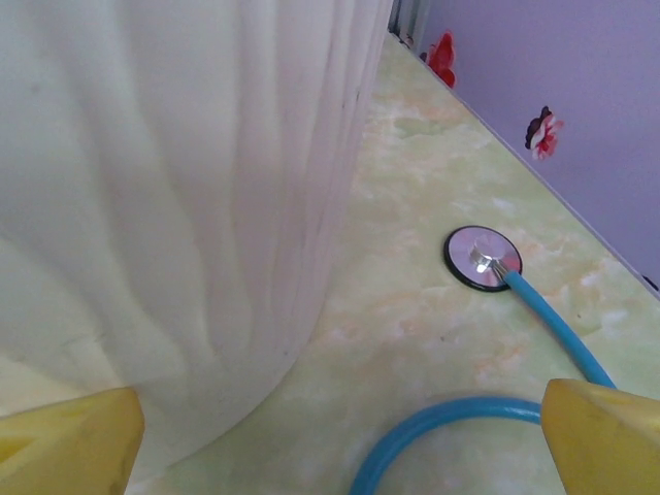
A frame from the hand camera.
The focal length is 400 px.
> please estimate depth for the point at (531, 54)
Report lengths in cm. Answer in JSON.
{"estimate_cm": 35.7}
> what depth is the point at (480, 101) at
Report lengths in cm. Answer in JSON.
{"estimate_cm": 42.9}
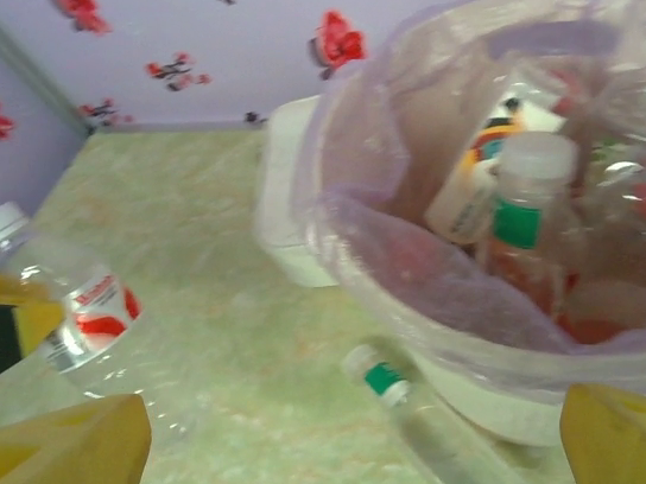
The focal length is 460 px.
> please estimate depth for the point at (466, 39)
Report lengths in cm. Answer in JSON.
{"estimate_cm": 31.8}
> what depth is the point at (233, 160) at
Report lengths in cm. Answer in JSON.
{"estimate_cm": 76.0}
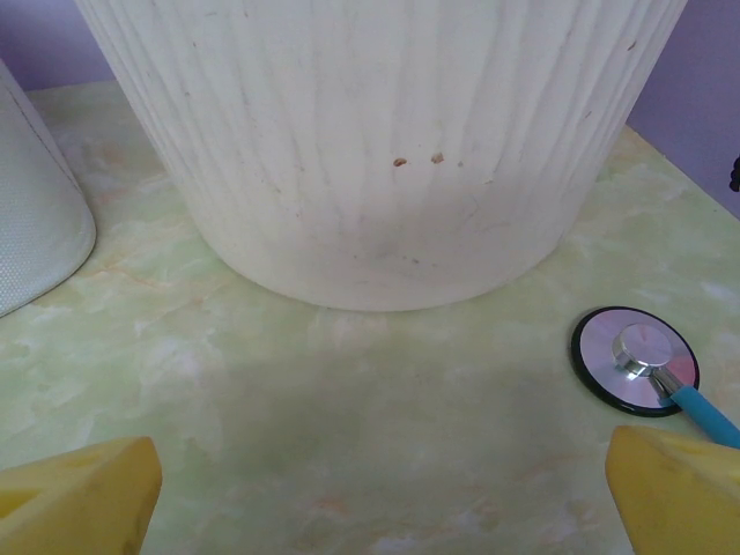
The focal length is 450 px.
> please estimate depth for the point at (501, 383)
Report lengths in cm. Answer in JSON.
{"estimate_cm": 17.1}
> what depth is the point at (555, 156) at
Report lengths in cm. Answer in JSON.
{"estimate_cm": 14.4}
